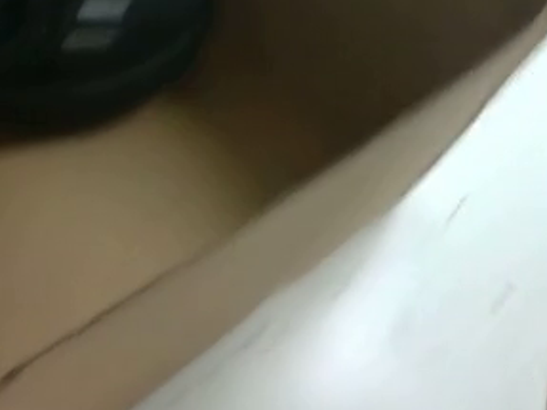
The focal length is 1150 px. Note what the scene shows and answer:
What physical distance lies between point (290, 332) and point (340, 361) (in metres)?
0.02

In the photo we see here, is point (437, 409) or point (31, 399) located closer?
point (31, 399)

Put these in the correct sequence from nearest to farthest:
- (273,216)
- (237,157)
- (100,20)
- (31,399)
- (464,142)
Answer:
(31,399) → (273,216) → (100,20) → (237,157) → (464,142)

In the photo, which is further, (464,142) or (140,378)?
(464,142)

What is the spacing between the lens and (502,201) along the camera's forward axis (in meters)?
0.52

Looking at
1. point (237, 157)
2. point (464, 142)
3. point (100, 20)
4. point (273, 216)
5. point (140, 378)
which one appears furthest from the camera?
point (464, 142)

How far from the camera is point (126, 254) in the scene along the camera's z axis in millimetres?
415

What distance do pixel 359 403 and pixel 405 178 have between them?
8.8 cm

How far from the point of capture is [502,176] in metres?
0.54

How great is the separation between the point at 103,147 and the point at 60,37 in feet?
0.19

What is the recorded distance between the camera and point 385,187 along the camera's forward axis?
41.9cm

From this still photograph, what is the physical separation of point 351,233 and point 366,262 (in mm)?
14

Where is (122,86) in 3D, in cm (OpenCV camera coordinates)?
(-5.7, -4.5, 43.5)

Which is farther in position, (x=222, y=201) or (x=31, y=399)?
(x=222, y=201)

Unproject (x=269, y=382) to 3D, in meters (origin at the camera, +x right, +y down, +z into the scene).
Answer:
(-0.001, 0.063, 0.409)

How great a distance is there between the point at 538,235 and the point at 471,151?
5.0 cm

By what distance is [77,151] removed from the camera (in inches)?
17.12

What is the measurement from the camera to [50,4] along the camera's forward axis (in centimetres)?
38.4

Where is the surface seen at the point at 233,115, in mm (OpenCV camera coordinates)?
(-17, -38, 482)

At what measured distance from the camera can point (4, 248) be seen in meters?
0.40

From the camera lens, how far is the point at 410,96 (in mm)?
475

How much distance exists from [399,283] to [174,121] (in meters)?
0.11

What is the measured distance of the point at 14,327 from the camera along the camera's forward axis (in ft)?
1.24
